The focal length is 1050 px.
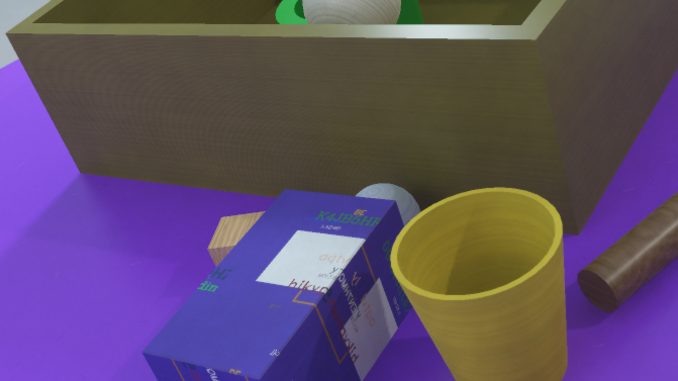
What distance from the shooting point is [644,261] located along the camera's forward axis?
49.6cm

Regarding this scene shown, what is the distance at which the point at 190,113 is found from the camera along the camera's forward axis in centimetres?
67.2

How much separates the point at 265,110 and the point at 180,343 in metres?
0.190

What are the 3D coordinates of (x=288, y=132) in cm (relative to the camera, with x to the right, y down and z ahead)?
(-3.0, -3.5, 63.2)

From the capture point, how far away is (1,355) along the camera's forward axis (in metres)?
0.629

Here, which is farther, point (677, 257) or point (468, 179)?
point (468, 179)

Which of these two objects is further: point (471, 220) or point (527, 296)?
point (471, 220)

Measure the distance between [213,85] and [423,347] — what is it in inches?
8.67

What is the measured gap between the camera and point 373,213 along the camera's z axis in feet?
1.714

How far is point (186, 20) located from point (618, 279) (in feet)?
1.553

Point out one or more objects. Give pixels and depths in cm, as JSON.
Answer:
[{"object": "box", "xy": [285, 325], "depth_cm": 47.2}, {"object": "cup", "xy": [502, 323], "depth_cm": 43.3}]

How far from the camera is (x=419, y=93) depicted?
1.818 feet

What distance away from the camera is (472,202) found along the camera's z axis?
483mm

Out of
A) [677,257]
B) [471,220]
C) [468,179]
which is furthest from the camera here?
[468,179]

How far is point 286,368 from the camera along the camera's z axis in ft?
1.521

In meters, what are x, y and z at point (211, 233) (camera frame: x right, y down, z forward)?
(-0.081, 0.028, 0.667)

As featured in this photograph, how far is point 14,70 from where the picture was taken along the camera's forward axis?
100.5cm

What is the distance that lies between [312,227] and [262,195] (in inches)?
6.39
